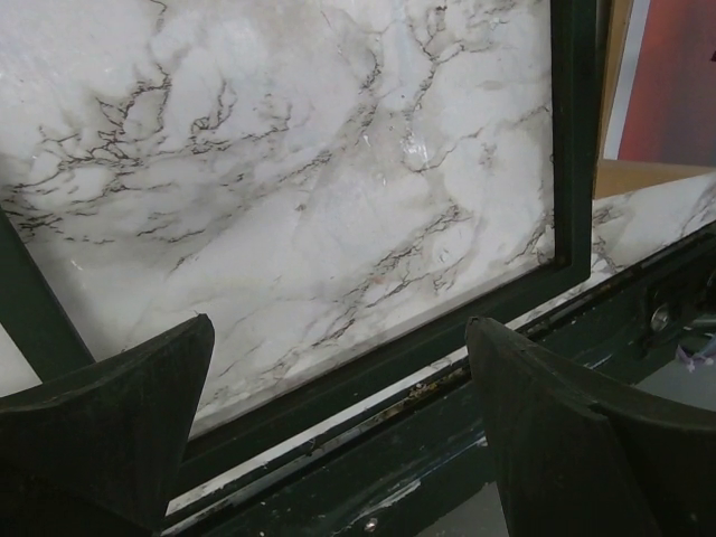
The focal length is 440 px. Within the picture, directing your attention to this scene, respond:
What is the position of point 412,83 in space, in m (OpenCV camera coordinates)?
(0.028, -0.104, 0.239)

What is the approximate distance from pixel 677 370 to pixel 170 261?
54.1 cm

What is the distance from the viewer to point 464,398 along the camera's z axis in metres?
0.348

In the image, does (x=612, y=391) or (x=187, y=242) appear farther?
(x=187, y=242)

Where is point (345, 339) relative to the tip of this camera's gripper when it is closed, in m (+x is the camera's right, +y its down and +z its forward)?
(-0.004, 0.022, 0.125)

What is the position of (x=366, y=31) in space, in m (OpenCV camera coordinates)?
(0.003, -0.121, 0.218)

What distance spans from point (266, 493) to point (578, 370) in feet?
0.842

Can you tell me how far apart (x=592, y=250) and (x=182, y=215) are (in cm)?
31.1

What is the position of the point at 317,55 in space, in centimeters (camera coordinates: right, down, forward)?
(-2.1, -10.6, 21.2)

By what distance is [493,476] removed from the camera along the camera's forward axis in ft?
1.292

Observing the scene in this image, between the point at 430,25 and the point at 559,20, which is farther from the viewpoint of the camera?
the point at 559,20

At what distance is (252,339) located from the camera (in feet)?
0.806

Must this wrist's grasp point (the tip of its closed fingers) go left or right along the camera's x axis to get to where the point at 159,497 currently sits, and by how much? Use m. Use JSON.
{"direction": "left", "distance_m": 0.044}

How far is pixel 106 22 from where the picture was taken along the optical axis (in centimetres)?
17.2

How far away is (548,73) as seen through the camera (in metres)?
0.277

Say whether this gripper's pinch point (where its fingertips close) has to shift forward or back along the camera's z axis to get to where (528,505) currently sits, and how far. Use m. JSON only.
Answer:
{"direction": "back", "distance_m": 0.051}

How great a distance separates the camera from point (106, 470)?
8.4 centimetres

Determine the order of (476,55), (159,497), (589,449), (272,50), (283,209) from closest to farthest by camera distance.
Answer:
(589,449) < (159,497) < (272,50) < (283,209) < (476,55)

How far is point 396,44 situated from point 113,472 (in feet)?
0.733

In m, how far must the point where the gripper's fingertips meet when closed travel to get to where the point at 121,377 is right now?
0.073

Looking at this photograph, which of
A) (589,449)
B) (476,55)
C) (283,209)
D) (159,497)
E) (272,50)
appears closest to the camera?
(589,449)

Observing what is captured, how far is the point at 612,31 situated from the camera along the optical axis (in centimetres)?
27.0

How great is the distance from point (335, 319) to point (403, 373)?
0.060 m

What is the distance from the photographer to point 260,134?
0.212 meters

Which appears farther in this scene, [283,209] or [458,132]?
[458,132]

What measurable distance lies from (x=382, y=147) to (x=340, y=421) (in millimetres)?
179

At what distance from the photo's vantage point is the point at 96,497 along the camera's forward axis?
0.264ft
